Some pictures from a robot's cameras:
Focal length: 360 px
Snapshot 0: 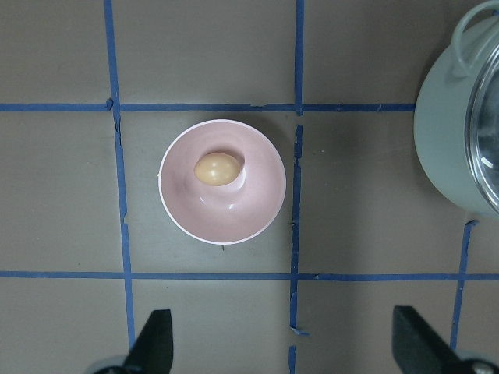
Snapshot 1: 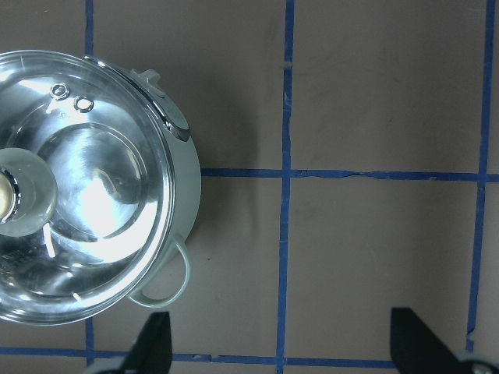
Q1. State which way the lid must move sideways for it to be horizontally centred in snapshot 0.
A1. Left

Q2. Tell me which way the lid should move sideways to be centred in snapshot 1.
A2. Right

